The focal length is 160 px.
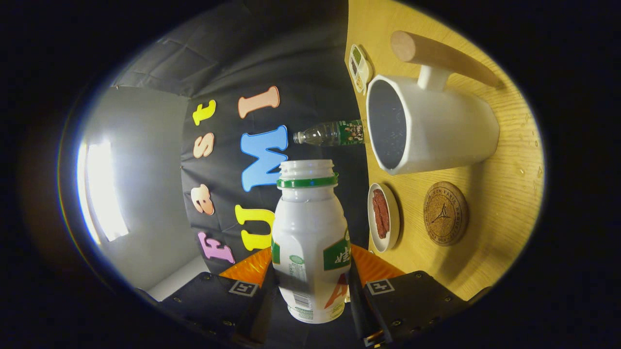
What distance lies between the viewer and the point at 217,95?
766 mm

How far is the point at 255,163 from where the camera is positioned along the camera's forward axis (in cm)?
81.1

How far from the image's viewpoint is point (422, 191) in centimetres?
17.6

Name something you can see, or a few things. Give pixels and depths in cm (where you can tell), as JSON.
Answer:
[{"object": "clear plastic bottle", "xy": [332, 134]}, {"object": "wooden handle", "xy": [441, 55]}, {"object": "white juice bottle", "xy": [310, 237], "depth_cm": 8.6}, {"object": "small white dish", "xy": [383, 217], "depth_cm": 30.3}, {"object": "round cork coaster", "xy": [446, 214], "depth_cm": 11.6}, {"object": "little compartment tray", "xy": [360, 67], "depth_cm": 32.1}]

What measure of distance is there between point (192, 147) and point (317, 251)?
1.217m

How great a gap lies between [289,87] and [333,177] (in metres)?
0.870

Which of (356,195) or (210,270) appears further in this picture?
(210,270)

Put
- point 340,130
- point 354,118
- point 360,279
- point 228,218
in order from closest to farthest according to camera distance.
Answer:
point 360,279, point 340,130, point 354,118, point 228,218

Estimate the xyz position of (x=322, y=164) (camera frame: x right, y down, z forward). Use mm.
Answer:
(4, -11, 92)

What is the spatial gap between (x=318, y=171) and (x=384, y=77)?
0.073m

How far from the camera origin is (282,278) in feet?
0.306

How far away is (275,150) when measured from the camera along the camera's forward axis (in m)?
0.787

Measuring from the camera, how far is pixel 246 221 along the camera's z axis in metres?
0.851

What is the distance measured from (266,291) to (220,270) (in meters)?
1.304

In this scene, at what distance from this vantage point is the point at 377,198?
33.9cm

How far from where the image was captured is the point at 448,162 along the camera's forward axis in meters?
0.062

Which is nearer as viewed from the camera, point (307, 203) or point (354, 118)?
point (307, 203)

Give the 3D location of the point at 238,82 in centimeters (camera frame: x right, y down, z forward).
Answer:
(-46.9, -69.1, 71.3)
